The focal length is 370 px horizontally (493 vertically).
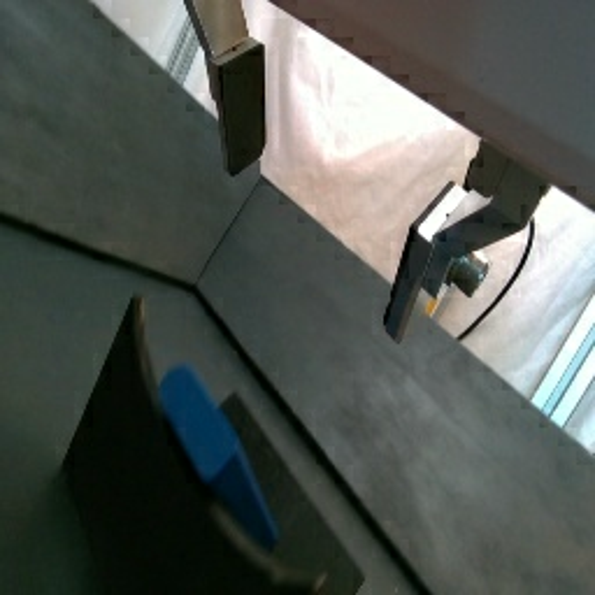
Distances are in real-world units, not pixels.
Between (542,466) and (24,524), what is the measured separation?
40.1cm

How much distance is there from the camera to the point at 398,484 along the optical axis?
0.330 m

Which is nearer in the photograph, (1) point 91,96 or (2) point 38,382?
(2) point 38,382

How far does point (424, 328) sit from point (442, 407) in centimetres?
8.4

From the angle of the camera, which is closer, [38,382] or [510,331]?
[38,382]

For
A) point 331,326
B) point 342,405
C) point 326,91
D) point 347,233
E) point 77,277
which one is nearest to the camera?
point 77,277

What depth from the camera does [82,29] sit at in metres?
0.374

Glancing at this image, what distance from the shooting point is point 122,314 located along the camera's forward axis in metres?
0.318

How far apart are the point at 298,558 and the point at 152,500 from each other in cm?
9.5

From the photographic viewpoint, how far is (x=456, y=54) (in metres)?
0.069

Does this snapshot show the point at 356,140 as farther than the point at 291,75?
No

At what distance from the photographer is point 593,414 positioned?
0.418 meters

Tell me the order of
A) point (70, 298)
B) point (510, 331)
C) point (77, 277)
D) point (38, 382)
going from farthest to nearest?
point (510, 331), point (77, 277), point (70, 298), point (38, 382)

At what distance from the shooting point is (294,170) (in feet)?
2.234

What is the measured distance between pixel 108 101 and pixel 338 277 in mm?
309

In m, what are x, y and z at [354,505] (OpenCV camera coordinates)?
(0.057, 0.139, 0.326)

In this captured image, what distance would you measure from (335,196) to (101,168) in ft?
1.243

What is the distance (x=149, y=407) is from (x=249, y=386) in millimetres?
232

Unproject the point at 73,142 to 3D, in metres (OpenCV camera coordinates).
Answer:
(-0.212, -0.115, 0.352)

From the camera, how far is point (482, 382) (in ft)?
1.289

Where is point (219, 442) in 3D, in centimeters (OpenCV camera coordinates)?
(-2.5, 3.8, 12.7)

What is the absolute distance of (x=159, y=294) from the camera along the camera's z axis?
15.85 inches

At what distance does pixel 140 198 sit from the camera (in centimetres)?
41.2
